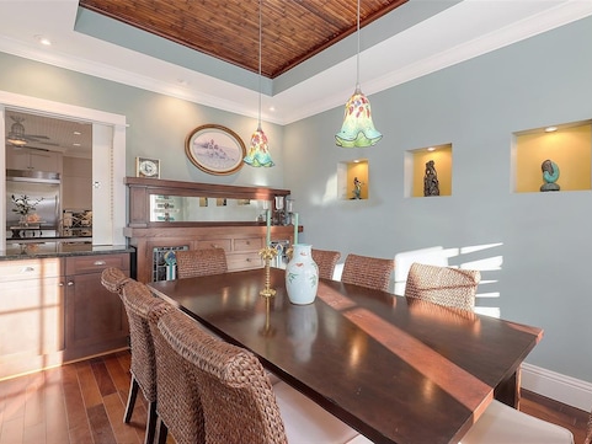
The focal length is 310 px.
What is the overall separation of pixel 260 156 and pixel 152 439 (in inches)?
75.8

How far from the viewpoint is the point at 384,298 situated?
1.76m

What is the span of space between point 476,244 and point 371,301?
133cm

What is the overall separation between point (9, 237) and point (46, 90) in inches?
164

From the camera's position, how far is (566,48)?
197 cm

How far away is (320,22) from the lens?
2739mm

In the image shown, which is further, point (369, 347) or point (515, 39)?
point (515, 39)

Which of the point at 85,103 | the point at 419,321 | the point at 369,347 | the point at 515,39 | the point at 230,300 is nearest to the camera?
the point at 369,347

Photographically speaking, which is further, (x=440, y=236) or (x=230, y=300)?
(x=440, y=236)

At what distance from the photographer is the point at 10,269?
258 cm

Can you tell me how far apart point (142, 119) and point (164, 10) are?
1199 mm

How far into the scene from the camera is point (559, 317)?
2009mm

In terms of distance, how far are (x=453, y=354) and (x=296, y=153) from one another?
3638mm

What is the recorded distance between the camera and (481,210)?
94.4 inches

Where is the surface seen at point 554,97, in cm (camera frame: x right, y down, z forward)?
(185, -89, 202)

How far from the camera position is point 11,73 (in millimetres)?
2902

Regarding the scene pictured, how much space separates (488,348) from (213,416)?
986 mm

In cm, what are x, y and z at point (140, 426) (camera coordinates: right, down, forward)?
(-93, 125, 196)

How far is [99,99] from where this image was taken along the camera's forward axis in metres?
3.28

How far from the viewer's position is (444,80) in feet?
8.64

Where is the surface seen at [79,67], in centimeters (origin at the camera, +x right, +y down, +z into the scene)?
(-206, -150, 315)

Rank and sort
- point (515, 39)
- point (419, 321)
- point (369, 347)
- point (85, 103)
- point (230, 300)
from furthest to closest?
point (85, 103), point (515, 39), point (230, 300), point (419, 321), point (369, 347)

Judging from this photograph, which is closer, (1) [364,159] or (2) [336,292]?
(2) [336,292]
